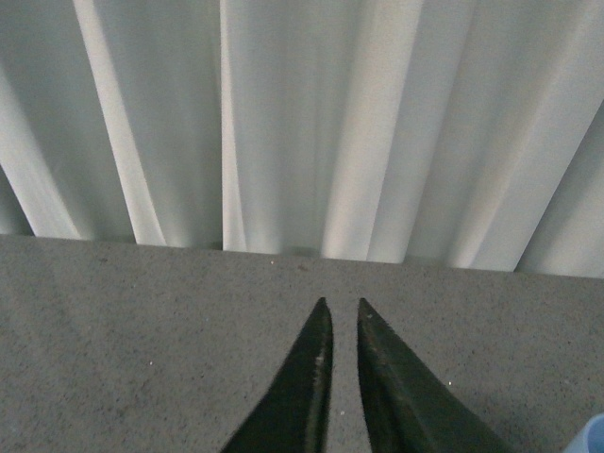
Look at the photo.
Question: What is the distance between the camera and point (373, 152), in inches?
Answer: 17.0in

Question: Find the depth of point (86, 333). In inches, please.
Answer: 16.8in

Question: Which has the larger depth value, point (508, 338) or point (408, 288)?
Answer: point (408, 288)

Question: Of point (87, 102) and point (416, 272), which has the smaller depth?
Answer: point (87, 102)

Question: Are the camera and point (209, 308) separated by more than 9in?
Answer: yep

